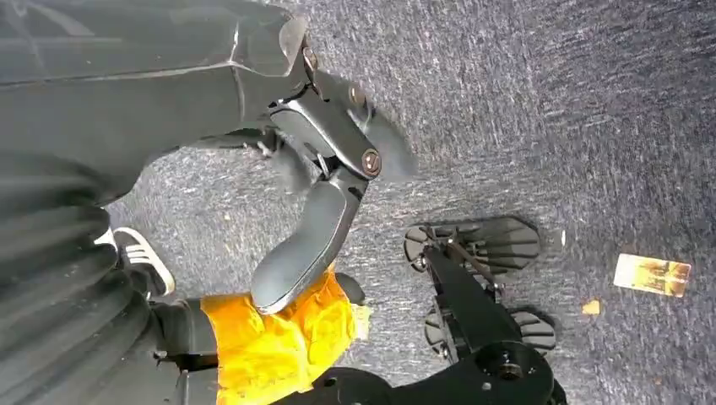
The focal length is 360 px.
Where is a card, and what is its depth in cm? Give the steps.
Position in the image: (652, 275)
Opposite edges: (649, 291), (655, 258)
Span in the image = sqrt((655 - 649)**2 + (291 - 258)**2) = 34 px
Real span ~ 5.1 cm
Distance = focal length * real span / span in the image = 360 * 5.1 / 34 = 54.0 cm
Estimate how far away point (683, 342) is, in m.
0.54
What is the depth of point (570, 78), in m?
0.52
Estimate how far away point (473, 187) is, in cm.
61.9
